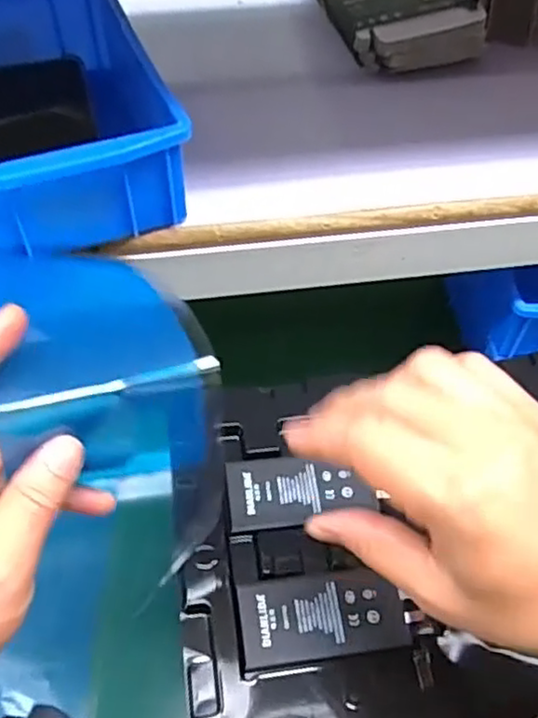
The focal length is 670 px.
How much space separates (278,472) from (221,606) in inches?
3.30

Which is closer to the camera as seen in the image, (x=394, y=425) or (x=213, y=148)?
(x=394, y=425)

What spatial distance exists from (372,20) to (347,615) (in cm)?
38.4

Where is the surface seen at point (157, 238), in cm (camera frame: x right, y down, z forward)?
(-6.3, -6.8, 38.6)

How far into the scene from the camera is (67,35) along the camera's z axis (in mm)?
460

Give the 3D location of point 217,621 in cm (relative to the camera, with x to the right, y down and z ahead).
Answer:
(-2.6, 13.3, 33.2)

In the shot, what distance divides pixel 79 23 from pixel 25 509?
35.4 cm

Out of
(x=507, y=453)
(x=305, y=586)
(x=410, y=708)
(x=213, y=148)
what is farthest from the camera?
(x=213, y=148)

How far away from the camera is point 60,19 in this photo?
1.486ft

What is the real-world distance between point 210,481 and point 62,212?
16.6cm

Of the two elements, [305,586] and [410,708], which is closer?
[410,708]

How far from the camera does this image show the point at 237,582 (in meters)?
0.345

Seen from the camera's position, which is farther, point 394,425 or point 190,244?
point 190,244

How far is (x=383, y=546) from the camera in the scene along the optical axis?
9.72 inches

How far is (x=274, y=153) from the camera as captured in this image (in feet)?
1.519

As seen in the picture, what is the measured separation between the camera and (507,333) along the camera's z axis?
20.59 inches

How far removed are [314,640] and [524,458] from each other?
16.9cm

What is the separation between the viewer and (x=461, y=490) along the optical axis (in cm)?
20.7

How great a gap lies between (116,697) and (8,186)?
1.090ft

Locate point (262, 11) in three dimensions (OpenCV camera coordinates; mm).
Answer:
(-5, -275, 551)

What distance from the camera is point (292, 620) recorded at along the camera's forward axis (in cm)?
33.4

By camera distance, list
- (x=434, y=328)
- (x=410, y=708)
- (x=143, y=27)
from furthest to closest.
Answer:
(x=434, y=328) > (x=143, y=27) > (x=410, y=708)

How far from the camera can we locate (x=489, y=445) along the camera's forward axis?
8.45 inches
